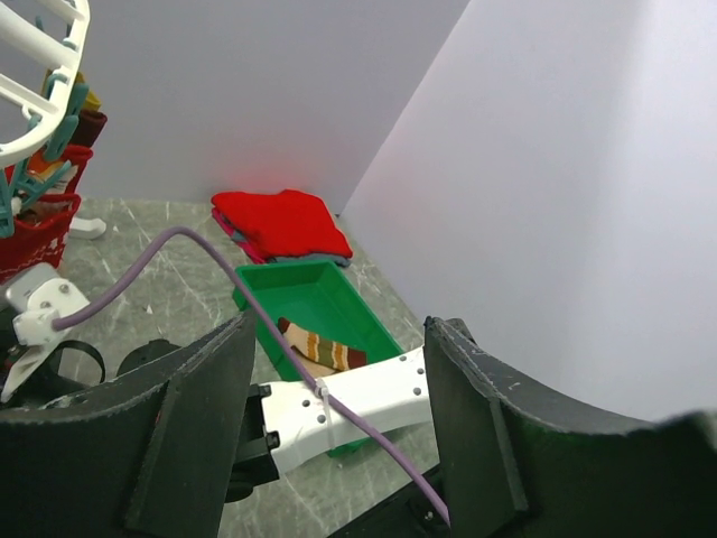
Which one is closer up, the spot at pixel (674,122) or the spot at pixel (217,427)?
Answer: The spot at pixel (217,427)
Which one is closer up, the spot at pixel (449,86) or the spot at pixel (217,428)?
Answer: The spot at pixel (217,428)
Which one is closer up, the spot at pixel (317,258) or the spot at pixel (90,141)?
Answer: The spot at pixel (90,141)
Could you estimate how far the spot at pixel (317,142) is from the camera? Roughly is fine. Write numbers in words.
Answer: One thousand forty millimetres
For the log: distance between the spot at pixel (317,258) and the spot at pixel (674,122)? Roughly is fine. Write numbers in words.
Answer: Seven hundred seven millimetres
